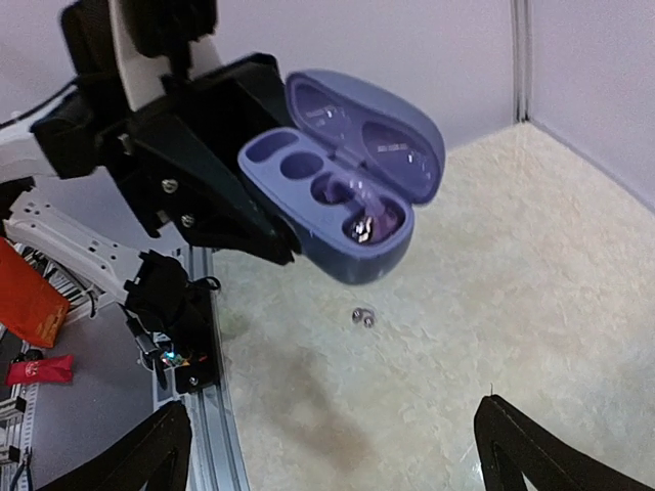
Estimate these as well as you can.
* **sideways and up-down end effector shift to the blue charging case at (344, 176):** Right by 3 mm, up by 63 mm
* **the blue charging case offset from the gripper tips along pointing direction:** 36 mm
